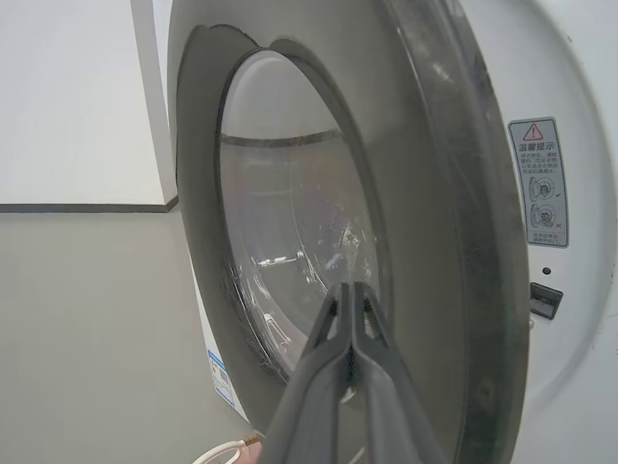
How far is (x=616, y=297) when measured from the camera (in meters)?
0.206

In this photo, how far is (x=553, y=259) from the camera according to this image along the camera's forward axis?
232mm

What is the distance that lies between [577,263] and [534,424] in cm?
14.5

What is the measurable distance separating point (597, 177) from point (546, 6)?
0.343ft

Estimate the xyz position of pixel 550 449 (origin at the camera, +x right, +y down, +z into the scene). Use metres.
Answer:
(0.193, 0.174, 0.251)

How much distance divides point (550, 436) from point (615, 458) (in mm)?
47

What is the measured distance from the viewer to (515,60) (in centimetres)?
22.3

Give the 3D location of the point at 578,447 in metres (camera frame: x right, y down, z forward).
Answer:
(0.203, 0.162, 0.232)

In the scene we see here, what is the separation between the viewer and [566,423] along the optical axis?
0.792ft

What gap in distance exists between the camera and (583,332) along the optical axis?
225 mm

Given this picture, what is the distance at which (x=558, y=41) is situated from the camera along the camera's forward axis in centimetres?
20.2

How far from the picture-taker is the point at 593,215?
0.686 feet

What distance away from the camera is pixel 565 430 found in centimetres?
24.2

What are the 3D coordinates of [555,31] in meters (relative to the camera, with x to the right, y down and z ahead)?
(0.143, -0.117, 0.201)

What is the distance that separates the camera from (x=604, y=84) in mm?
188
